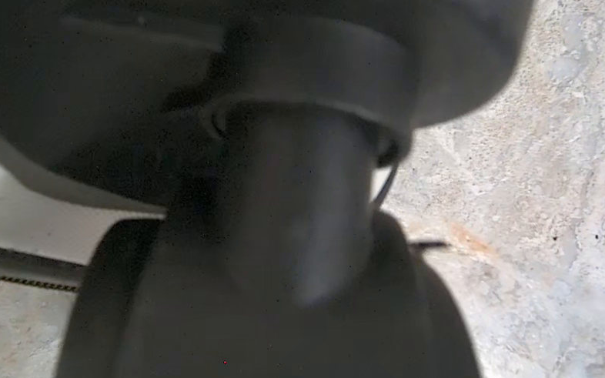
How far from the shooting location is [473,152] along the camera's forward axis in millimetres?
295

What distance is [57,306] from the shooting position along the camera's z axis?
23.6 cm

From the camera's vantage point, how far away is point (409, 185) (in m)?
0.28

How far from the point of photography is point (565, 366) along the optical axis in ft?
0.96

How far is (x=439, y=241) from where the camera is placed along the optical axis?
0.28m

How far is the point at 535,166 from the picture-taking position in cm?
30.3

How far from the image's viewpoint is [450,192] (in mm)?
289

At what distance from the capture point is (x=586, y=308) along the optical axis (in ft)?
0.99

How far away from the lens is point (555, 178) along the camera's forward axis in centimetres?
30.5
